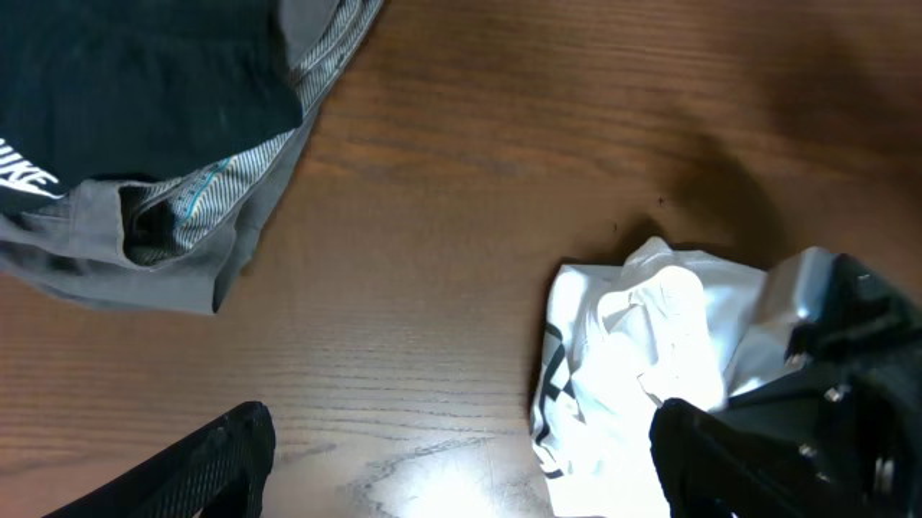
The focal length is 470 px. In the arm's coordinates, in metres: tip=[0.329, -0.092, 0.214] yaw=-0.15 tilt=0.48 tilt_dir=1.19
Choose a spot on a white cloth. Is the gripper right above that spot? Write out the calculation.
White cloth: pixel (649, 317)
Where the gripper would land: (424, 312)
Error right in the image ≈ 0.124 m
Error up in the image ≈ 0.005 m
Image right, in the arm's axes = (cos(yaw), sin(yaw)) = (cos(-0.15), sin(-0.15)) = (0.989, -0.149)
Image up, in the arm's axes = (-sin(yaw), cos(yaw)) = (0.149, 0.989)
Move = error right · image right + error up · image up = 0.124 · (0.989, -0.149) + 0.005 · (0.149, 0.989) = (0.123, -0.014) m
Target = tip + move = (0.329, -0.092) + (0.123, -0.014) = (0.452, -0.106) m
Distance to move = √(0.123² + (-0.014)²) = 0.124 m
Lined up (within 0.02 m)? 0.124 ≥ 0.02, so no
